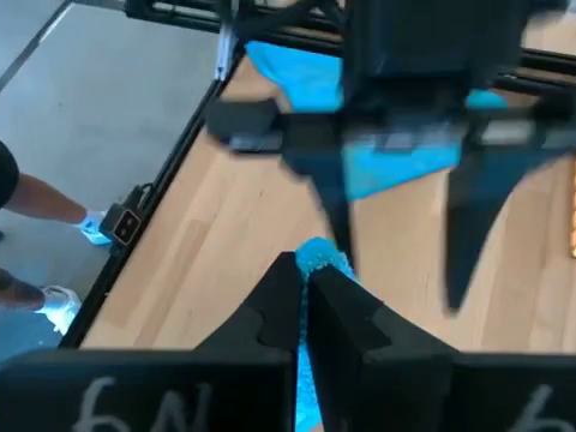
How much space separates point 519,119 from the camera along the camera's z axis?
17.8cm

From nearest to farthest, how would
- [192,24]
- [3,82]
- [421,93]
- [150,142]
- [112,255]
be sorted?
1. [421,93]
2. [112,255]
3. [192,24]
4. [150,142]
5. [3,82]

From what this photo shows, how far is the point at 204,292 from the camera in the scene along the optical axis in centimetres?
52.6

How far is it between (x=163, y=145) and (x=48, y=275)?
0.704 m

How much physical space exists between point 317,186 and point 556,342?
0.445 meters

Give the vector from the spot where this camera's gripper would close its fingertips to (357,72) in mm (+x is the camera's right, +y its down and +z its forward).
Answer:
(28, -78, 55)

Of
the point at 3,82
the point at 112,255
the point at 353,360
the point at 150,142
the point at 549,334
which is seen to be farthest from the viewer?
the point at 3,82

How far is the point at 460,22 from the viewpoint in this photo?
11.8cm

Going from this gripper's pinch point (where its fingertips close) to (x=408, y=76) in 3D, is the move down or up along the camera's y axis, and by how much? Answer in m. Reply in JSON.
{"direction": "up", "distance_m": 0.071}

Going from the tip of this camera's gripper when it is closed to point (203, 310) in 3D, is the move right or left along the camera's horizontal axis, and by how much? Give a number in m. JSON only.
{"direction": "left", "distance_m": 0.115}

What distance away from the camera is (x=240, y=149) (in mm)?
209

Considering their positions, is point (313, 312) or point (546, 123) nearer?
point (313, 312)

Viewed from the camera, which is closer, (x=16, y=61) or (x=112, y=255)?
(x=112, y=255)

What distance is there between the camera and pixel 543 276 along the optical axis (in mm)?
509

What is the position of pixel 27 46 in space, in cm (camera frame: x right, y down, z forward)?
(-147.4, -96.1, 205.1)

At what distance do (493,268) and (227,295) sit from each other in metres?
0.345

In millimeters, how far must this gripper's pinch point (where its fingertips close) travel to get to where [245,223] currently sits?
463

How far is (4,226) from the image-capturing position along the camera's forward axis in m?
1.550

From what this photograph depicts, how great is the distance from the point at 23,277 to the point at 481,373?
5.821 feet

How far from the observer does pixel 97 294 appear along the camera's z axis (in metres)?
0.531

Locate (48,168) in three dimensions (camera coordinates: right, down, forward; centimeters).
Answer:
(-108.4, -21.5, 166.2)

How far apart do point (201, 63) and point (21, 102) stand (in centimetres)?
95.4

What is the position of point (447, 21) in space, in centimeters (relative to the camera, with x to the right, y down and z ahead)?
(4.7, -5.8, 11.9)

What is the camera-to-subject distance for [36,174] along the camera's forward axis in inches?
64.99

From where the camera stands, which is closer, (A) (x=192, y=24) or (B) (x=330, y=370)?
(B) (x=330, y=370)

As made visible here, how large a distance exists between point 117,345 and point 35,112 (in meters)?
1.813

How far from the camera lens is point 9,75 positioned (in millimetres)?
1959
